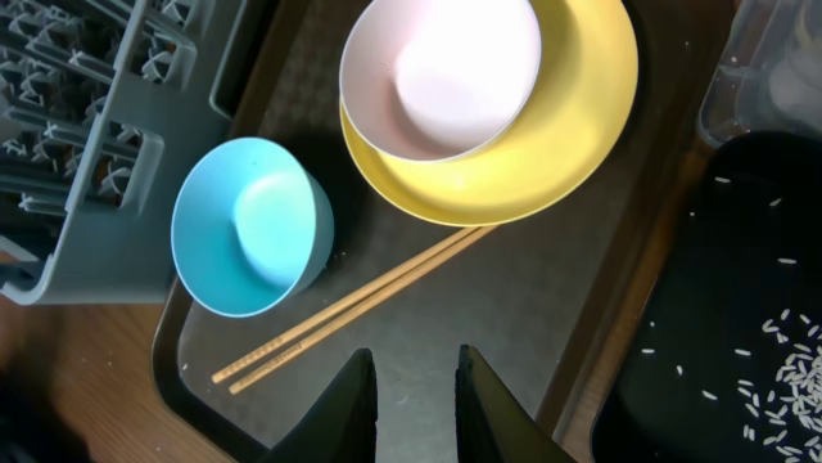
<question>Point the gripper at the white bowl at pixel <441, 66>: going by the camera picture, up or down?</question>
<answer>Up.</answer>
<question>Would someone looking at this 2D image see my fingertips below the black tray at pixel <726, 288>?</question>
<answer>Yes.</answer>
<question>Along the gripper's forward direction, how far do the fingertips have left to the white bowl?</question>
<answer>234 mm.</answer>
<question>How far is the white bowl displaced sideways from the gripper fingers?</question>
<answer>22 mm right.</answer>
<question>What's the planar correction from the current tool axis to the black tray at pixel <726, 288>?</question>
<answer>171 mm right, 50 mm down.</answer>
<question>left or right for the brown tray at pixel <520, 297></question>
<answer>Right.</answer>
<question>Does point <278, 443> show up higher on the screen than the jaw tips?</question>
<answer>No.</answer>
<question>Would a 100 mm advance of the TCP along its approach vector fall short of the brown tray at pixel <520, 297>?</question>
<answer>Yes.</answer>
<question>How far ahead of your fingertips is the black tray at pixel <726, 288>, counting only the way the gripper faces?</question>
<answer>118 mm.</answer>
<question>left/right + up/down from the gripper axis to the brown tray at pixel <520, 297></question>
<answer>69 mm right, 74 mm down.</answer>
